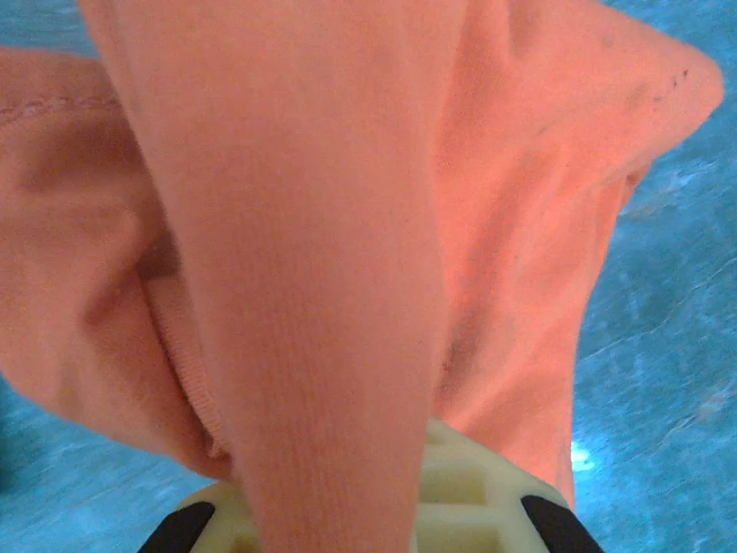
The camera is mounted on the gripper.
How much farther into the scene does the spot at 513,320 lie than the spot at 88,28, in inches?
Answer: Approximately 1.6 inches.
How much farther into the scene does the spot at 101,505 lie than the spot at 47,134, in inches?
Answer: Approximately 1.2 inches.
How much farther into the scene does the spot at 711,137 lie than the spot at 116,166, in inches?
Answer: Approximately 1.1 inches.
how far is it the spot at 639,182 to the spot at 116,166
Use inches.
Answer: Roughly 7.9 inches in a straight line.
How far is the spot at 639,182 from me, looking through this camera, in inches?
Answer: Maybe 7.3 inches.
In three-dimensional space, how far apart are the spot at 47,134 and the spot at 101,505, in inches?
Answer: Around 5.7 inches.
